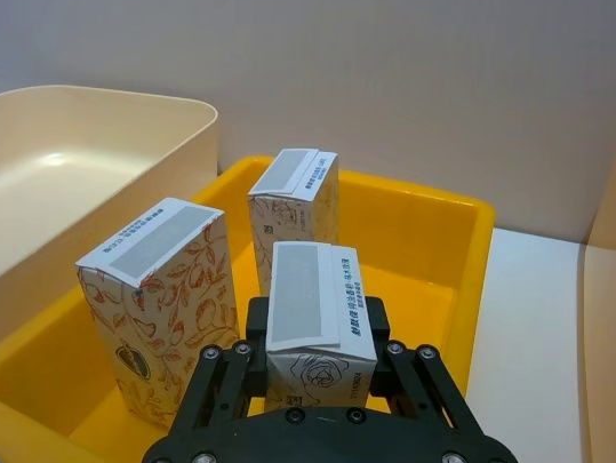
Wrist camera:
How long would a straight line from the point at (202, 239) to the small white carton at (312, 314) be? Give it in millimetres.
I get 71 millimetres.

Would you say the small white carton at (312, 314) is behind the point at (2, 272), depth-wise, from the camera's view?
No.

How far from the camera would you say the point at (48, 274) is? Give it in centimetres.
23.4 centimetres.

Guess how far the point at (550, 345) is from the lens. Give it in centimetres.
28.5 centimetres.

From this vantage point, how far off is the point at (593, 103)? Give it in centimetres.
That's 32.7 centimetres.

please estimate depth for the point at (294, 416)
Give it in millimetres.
122 millimetres or so.

